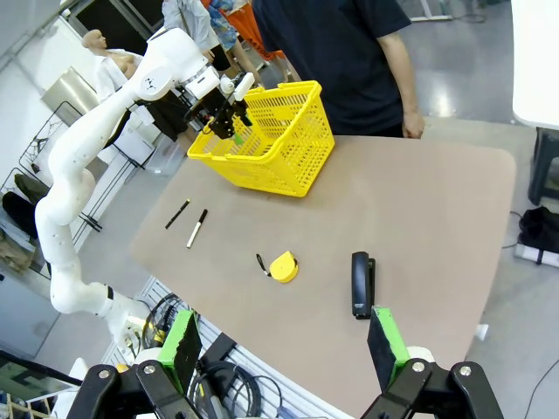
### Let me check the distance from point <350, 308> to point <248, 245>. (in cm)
33.3cm

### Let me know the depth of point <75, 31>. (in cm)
315.6cm

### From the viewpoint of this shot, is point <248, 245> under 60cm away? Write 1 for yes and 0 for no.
0

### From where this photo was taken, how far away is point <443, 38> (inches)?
93.5in

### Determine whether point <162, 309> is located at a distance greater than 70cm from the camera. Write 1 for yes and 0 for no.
1

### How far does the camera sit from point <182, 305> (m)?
1.007m

